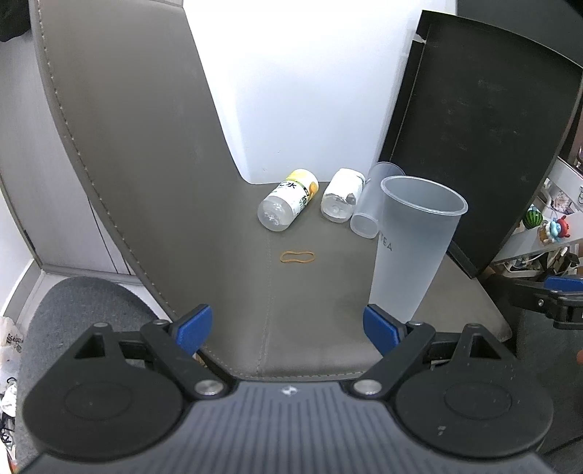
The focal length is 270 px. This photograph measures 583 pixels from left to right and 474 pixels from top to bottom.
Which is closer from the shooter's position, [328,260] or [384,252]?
[384,252]

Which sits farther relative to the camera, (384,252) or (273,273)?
(273,273)

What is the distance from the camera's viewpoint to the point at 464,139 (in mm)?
332

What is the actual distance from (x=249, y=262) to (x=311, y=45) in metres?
0.376

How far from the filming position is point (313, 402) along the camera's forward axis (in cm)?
5.5

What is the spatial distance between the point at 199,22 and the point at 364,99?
1.105ft

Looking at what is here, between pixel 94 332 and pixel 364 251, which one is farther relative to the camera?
pixel 364 251

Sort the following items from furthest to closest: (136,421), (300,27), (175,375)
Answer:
1. (300,27)
2. (175,375)
3. (136,421)

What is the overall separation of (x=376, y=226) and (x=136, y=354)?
16.25 inches

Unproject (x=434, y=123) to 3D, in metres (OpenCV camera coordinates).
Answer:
(0.248, -0.214, 0.395)

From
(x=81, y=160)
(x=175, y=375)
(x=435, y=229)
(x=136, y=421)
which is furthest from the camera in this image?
(x=435, y=229)

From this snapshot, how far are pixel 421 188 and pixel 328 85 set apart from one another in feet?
0.961

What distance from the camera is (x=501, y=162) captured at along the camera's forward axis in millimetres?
271

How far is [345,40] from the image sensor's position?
0.360 m

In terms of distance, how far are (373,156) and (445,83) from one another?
0.233 meters

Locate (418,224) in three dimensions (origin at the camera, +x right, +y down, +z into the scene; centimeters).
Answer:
(10.1, -1.7, 20.2)

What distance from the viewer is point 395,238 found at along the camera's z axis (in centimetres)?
22.7

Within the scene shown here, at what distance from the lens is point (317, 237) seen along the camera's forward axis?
463 millimetres

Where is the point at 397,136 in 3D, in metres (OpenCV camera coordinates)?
(0.221, -0.230, 0.515)

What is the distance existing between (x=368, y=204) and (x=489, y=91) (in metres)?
0.285

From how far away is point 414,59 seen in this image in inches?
15.64

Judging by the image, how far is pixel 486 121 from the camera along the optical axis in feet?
0.919

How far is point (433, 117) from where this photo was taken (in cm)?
39.5
